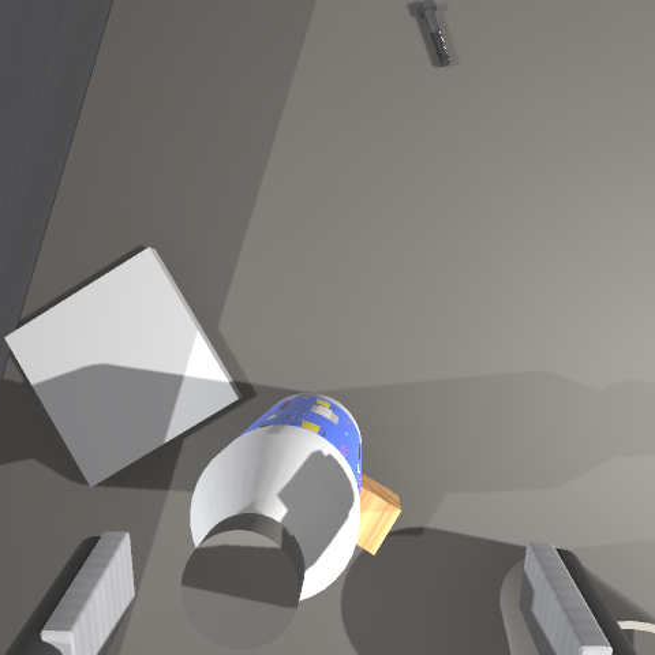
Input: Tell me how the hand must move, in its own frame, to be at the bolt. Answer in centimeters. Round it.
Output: right by 5, up by 16, forward by 22
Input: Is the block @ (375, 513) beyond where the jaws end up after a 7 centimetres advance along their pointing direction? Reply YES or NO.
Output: YES
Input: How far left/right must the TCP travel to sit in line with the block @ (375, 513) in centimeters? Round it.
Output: right by 2
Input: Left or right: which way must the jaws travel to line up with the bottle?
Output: left
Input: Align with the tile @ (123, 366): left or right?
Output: left
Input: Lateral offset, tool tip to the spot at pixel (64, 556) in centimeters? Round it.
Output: left by 15
